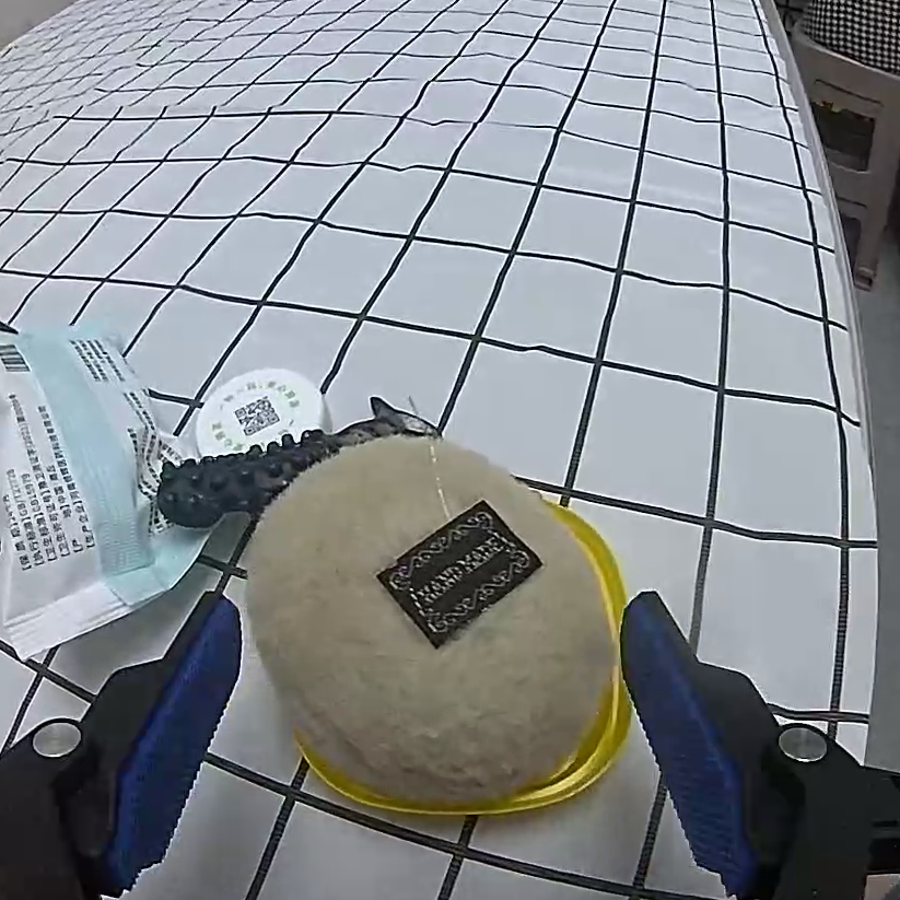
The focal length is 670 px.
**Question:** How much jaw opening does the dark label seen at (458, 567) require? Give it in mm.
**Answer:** 16mm

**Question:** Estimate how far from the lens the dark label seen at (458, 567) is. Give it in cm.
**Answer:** 11cm

